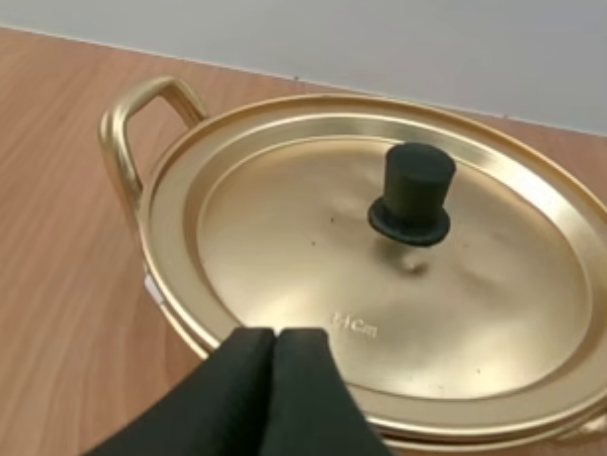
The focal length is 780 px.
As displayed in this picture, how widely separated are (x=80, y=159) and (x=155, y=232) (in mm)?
163

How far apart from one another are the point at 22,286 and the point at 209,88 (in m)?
0.190

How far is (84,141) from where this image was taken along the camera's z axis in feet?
1.310

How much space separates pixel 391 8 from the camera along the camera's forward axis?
1.492 ft

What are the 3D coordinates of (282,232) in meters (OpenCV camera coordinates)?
(-0.006, 0.001, 0.249)

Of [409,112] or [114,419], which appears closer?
[114,419]

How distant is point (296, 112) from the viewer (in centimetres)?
30.4

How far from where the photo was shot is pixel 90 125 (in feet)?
1.352

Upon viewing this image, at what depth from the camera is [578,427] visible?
0.214 metres

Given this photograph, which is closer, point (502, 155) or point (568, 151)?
point (502, 155)

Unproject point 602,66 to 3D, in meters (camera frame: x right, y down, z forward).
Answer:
(0.187, -0.101, 0.465)

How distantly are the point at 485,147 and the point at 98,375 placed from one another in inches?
6.70

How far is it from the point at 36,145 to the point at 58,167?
0.074 ft

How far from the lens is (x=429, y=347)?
0.219m

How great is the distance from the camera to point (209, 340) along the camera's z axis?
212 millimetres

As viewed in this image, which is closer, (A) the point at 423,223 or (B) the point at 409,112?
(A) the point at 423,223

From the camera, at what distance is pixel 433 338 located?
0.221 m

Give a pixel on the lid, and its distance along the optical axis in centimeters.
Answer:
[401, 270], 23.8 centimeters
